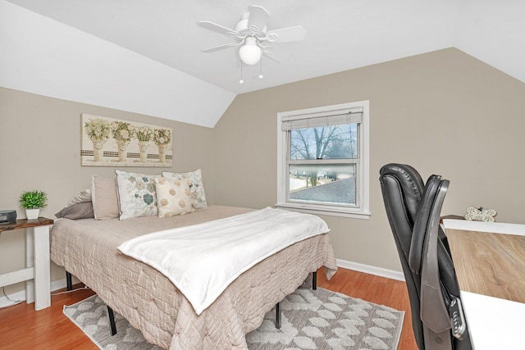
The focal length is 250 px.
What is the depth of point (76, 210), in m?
2.398
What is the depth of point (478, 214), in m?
2.211
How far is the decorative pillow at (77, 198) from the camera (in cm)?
249.8
